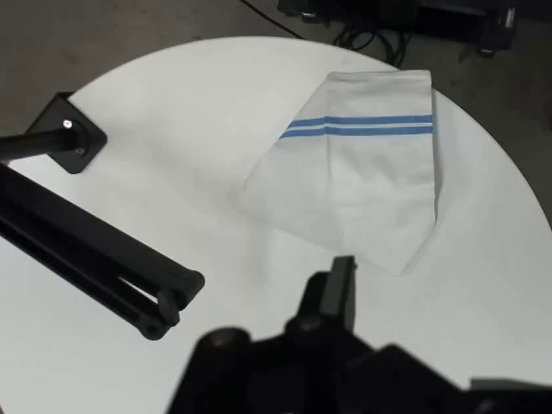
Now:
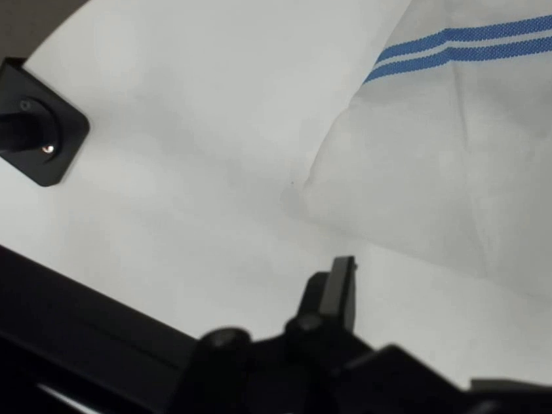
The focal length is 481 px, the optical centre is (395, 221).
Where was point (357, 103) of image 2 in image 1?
[274, 149]
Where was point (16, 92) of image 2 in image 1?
[62, 114]
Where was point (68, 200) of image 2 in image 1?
[89, 183]
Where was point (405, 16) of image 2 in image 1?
[307, 104]
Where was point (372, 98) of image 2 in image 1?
[283, 148]
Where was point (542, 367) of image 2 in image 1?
[374, 309]
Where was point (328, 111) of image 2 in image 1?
[260, 148]
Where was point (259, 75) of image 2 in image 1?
[220, 123]
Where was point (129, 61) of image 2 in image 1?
[139, 104]
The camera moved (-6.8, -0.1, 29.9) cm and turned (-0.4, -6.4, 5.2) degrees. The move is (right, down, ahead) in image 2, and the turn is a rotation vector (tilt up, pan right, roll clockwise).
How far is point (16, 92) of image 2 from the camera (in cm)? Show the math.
Same point in image 1: (62, 114)
Lens distortion: small
With the camera's turn undone = (62, 114) rotated by (0.4, 6.4, -5.2) degrees = (128, 144)
Parallax in x = 128 - 16 = 112 px
Pixels from centre = 128 - 395 = -267 px
Depth = (focal length × move right - pixels from centre × move ahead) / parallax = (481 × (-6.8) - (-267) × 29.9) / 112 = (-3270.8 - (-7983.3)) / 112 = 4712.5 / 112 = 42.1 cm
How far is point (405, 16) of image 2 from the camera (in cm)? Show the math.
Same point in image 1: (307, 104)
Lens distortion: small
With the camera's turn undone = (307, 104) rotated by (0.4, 6.4, -5.2) degrees = (351, 108)
Parallax in y = 108 - 16 = 92 px
Pixels from centre = 108 - 221 = -113 px
Depth = (focal length × move down - pixels from centre × move ahead) / parallax = (481 × (-0.1) - (-113) × 29.9) / 92 = (-48.1 - (-3378.7)) / 92 = 3330.6 / 92 = 36.2 cm
